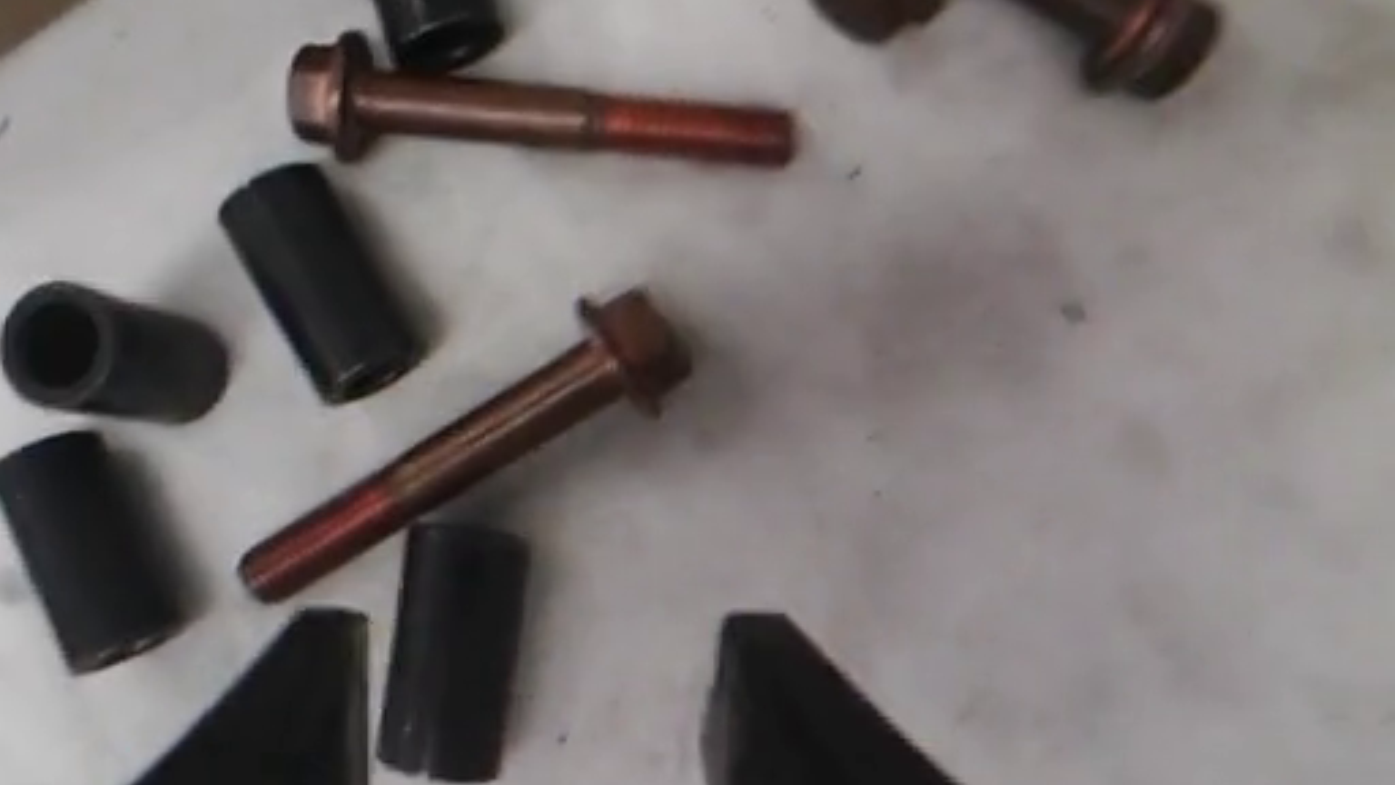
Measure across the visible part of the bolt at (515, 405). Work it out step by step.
Actual span ~ 6.6 cm
Opposite edges: (278, 531), (671, 324)
Span in the image = sqrt((671 - 278)**2 + (531 - 324)**2) = 444 px
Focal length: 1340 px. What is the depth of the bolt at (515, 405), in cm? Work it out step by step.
Depth = focal length * actual span / span in the image = 1340 * 6.6 / 444 = 19.9 cm
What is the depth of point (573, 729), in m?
0.196
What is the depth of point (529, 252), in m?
0.210
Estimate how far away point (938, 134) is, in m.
0.205
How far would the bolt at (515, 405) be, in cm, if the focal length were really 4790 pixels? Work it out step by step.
Depth = focal length * actual span / span in the image = 4790 * 6.6 / 444 = 71.2 cm
